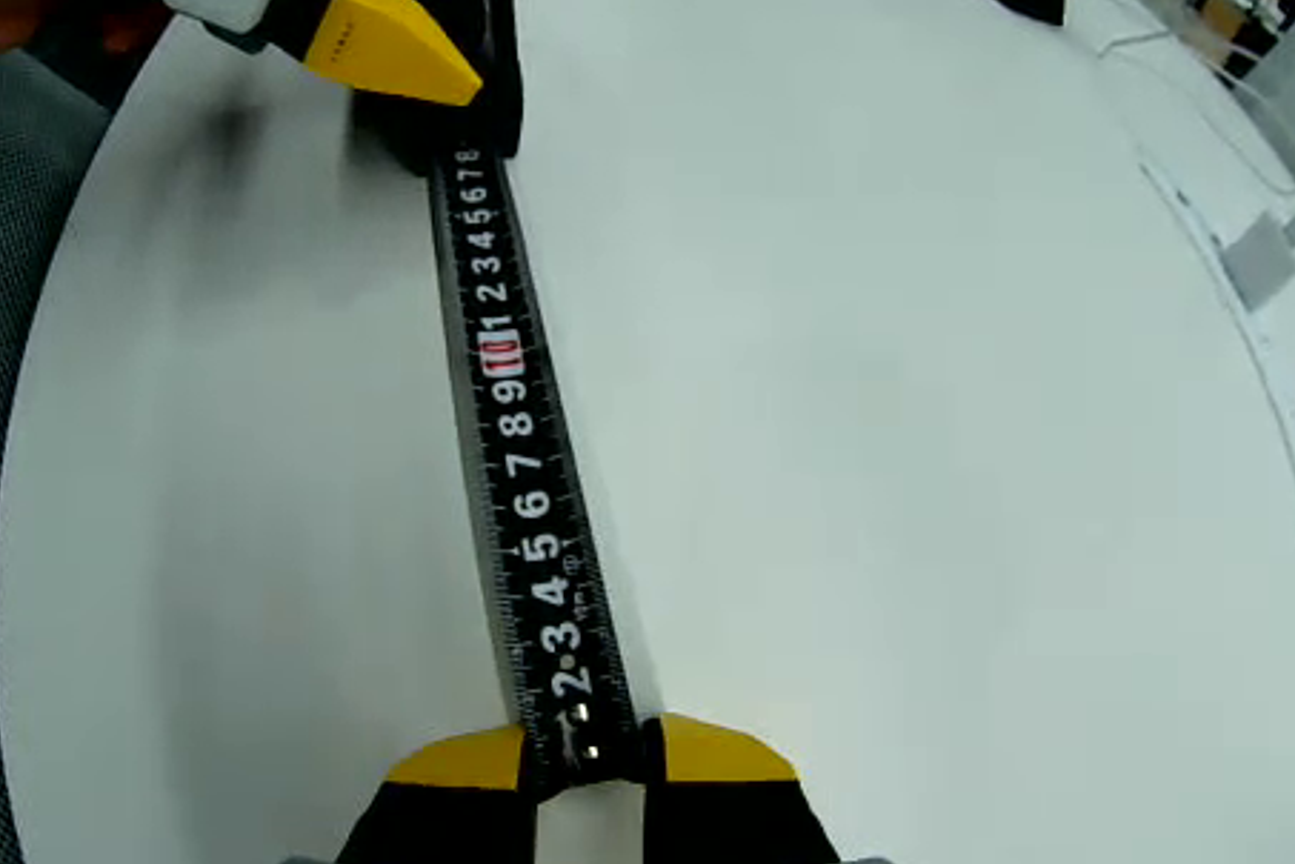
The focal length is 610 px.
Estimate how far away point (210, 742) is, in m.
0.12
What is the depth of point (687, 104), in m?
0.20
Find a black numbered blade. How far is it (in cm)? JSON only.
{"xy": [541, 573], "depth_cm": 11.7}
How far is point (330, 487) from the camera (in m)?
0.14
